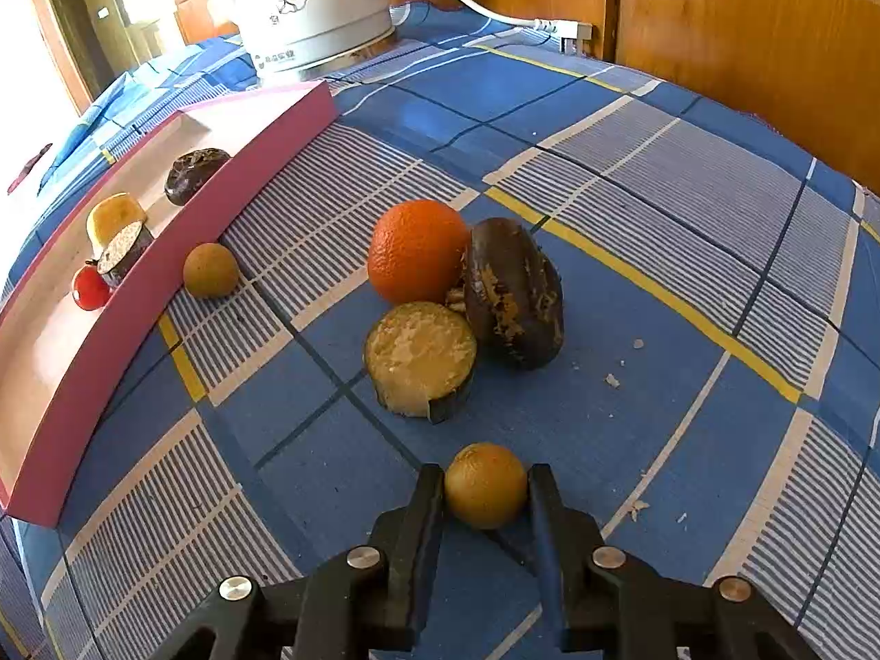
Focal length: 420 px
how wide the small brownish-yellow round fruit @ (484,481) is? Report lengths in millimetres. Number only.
22
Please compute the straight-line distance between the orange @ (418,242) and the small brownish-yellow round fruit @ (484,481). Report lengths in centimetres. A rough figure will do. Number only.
8
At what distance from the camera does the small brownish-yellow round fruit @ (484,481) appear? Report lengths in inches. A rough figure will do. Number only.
4
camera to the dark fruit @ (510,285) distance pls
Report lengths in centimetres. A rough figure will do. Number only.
11
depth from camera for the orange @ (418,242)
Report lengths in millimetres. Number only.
132
